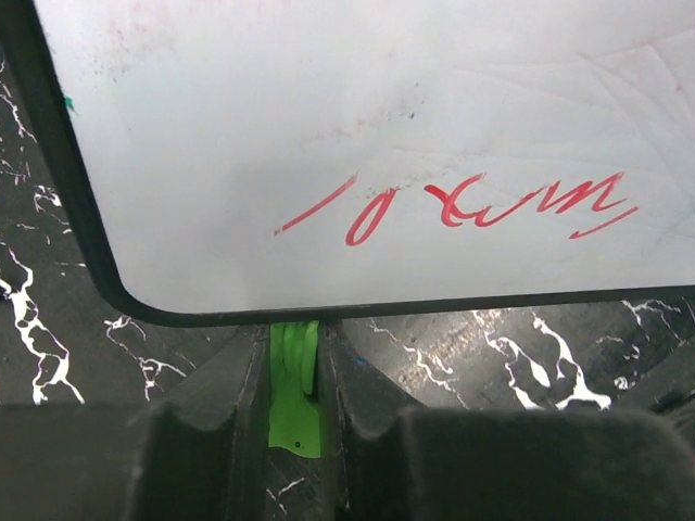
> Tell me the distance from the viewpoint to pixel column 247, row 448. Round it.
about 7 centimeters
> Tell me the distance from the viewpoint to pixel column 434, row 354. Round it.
about 26 centimeters
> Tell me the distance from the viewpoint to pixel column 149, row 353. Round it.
about 25 centimeters
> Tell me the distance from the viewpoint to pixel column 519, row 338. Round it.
about 26 centimeters
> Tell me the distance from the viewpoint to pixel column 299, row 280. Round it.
about 12 centimeters
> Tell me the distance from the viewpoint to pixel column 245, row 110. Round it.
about 8 centimeters
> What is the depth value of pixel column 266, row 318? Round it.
about 12 centimeters
